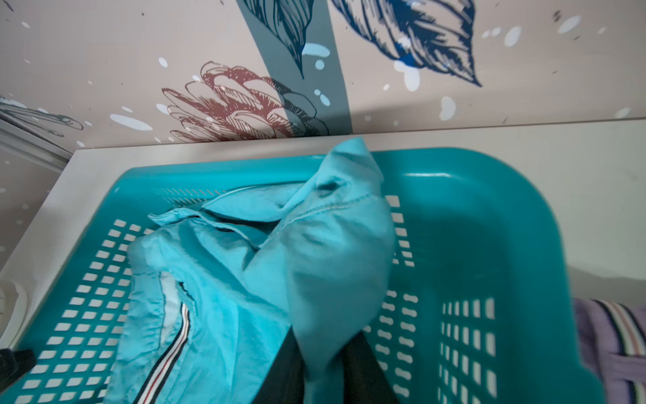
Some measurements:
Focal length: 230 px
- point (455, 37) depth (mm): 214
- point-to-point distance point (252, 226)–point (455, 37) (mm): 248
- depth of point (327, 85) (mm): 274
